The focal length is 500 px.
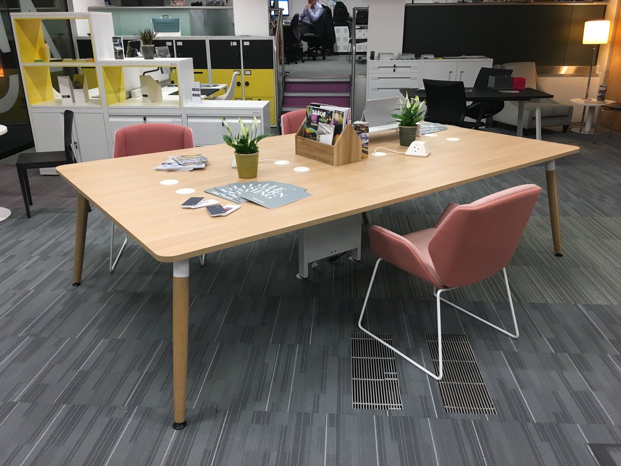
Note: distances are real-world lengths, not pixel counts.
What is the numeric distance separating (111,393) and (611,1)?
9.25 metres

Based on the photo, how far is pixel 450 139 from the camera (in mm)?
3584

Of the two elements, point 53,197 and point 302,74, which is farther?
point 302,74

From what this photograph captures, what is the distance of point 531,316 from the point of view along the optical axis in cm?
282

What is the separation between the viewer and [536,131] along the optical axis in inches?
237

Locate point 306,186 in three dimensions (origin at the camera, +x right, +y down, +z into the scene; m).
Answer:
(-0.02, -0.23, 2.50)

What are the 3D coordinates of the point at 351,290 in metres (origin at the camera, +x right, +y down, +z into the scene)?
(0.26, 0.36, 3.10)

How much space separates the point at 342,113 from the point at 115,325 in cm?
174

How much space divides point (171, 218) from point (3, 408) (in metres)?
1.10

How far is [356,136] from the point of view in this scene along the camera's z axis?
9.56ft

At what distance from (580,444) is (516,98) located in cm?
481

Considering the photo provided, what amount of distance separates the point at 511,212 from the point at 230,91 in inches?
219

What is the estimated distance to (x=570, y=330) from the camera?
2691 mm

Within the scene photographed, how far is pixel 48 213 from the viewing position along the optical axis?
14.5ft

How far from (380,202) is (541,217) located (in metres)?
2.62

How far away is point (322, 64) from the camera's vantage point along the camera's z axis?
11.0m

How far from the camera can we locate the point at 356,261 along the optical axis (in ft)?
11.4

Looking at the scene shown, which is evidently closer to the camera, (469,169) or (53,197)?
(469,169)

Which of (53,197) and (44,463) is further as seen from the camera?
(53,197)

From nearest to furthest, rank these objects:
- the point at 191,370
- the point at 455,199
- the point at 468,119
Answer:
the point at 191,370, the point at 455,199, the point at 468,119

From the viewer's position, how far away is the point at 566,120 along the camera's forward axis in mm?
7668

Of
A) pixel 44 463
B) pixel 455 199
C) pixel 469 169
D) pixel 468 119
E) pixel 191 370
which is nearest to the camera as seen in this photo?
pixel 44 463

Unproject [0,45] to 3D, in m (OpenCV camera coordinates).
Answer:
(-4.00, -2.42, 6.38)
